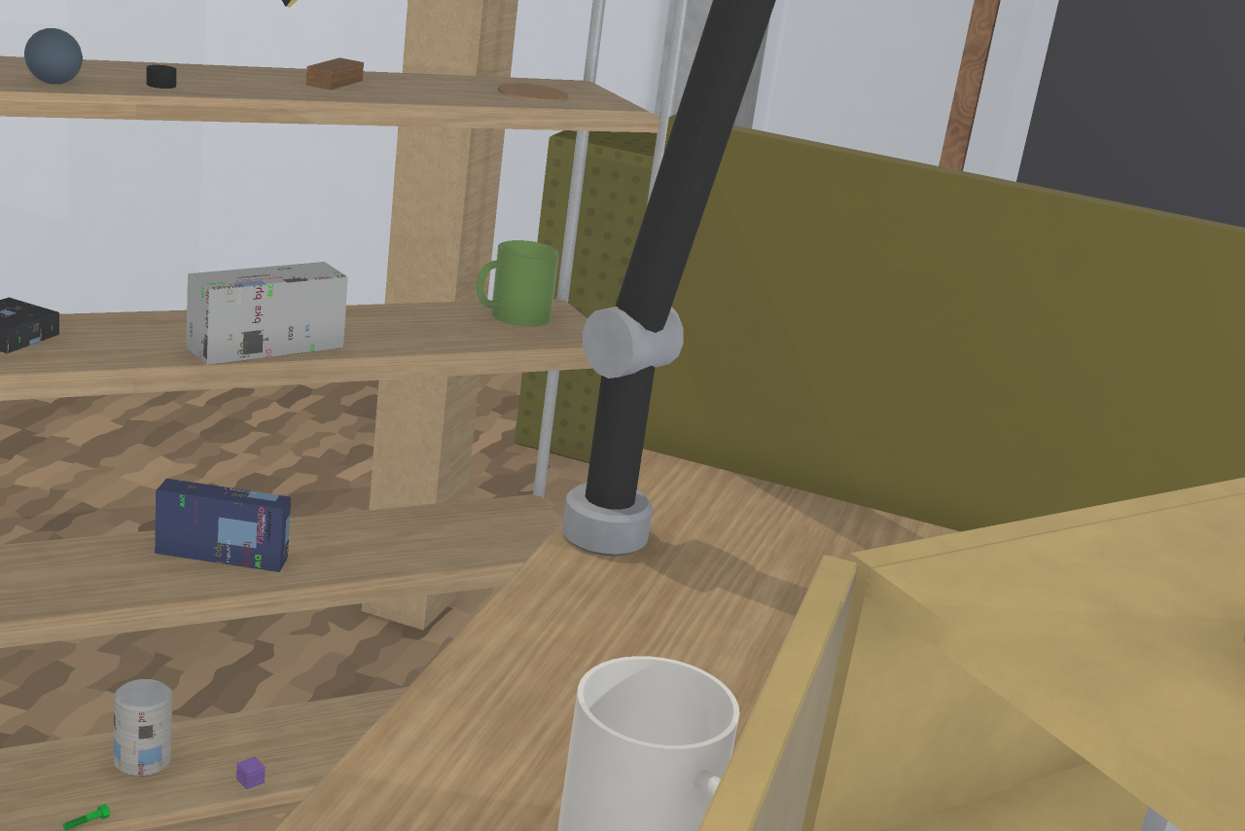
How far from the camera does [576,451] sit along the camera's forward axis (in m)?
3.194

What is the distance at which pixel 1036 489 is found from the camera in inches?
49.96

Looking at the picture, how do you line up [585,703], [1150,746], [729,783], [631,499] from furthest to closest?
[631,499] > [585,703] > [1150,746] > [729,783]

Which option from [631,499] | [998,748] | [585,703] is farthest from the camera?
[631,499]

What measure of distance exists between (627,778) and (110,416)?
8.393 feet

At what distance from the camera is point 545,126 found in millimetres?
1800

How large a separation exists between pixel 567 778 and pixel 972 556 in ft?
0.969

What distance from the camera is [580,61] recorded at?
352.9 cm

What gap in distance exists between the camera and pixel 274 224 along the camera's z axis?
3.357m

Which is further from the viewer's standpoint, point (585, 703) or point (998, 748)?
point (585, 703)

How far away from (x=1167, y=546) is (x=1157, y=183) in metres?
2.062

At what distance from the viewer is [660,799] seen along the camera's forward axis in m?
0.771

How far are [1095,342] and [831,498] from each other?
262mm

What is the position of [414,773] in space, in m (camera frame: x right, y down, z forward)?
(-0.122, 0.210, 0.894)

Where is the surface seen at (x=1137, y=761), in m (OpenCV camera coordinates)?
(0.164, 0.110, 0.486)

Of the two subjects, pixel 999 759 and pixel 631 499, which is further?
pixel 631 499

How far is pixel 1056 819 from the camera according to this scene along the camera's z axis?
681 mm

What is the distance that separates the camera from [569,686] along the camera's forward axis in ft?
3.285

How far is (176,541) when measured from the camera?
6.427 ft

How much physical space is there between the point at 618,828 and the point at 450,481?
1690mm

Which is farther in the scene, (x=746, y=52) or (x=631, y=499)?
(x=631, y=499)

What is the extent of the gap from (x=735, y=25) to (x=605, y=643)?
0.426 metres

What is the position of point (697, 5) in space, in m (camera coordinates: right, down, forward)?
(0.173, -0.939, 3.490)
